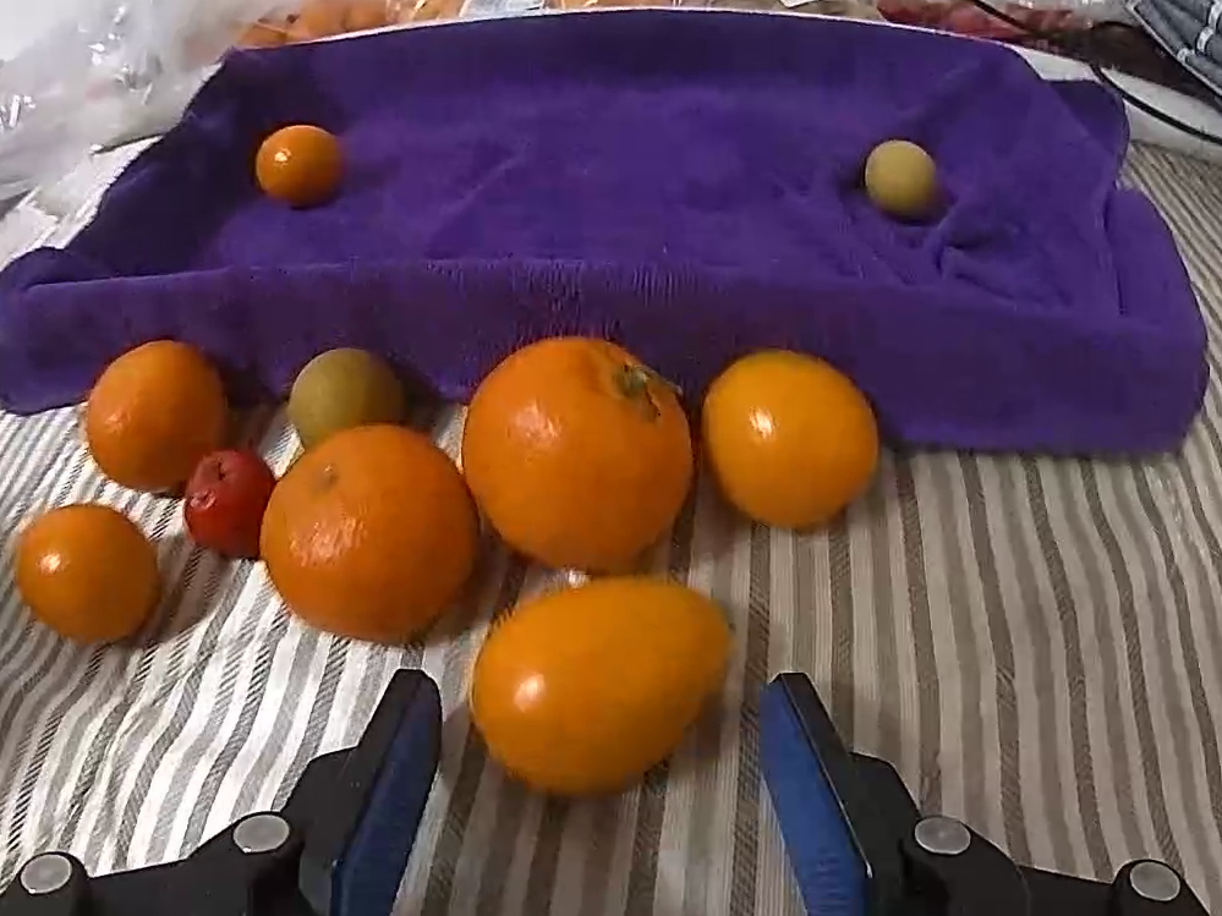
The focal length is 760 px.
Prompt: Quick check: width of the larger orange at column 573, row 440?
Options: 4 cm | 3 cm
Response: 4 cm

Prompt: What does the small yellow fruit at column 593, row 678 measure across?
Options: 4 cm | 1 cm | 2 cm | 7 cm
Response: 4 cm

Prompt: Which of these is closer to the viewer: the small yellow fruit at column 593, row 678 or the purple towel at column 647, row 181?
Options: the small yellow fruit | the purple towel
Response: the small yellow fruit

